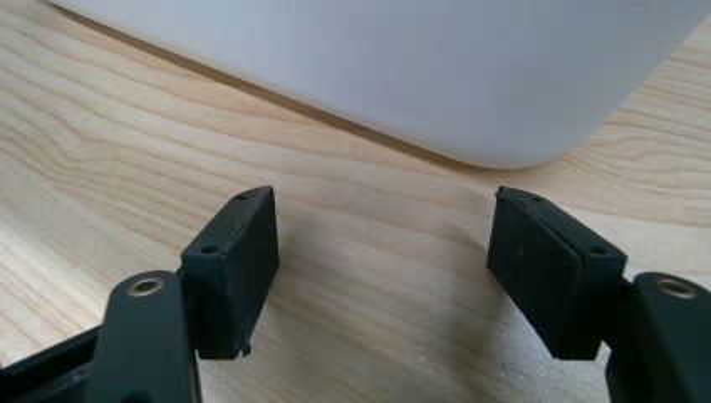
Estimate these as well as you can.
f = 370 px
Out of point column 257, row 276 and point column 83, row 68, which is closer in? Point column 257, row 276.
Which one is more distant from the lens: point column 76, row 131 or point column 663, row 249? Point column 76, row 131.
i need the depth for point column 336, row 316 Roughly 9.8cm.
